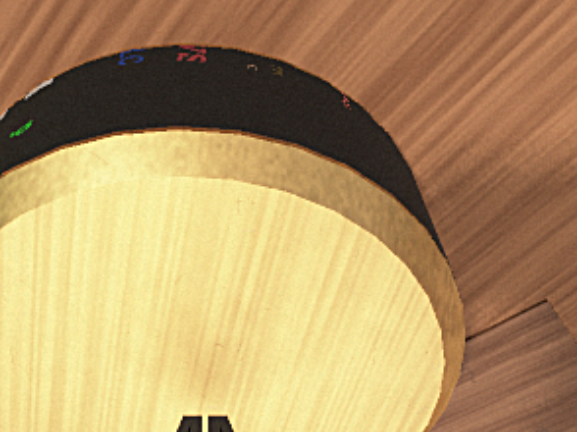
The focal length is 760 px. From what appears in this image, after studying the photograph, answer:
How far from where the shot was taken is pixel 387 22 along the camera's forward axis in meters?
0.121

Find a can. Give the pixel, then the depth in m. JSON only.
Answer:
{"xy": [185, 287], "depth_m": 0.101}

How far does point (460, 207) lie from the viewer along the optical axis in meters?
0.141

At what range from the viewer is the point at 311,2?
118mm

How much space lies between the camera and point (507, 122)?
13.3cm

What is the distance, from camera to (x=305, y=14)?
0.389 ft

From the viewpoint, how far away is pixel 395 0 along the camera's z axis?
0.119m
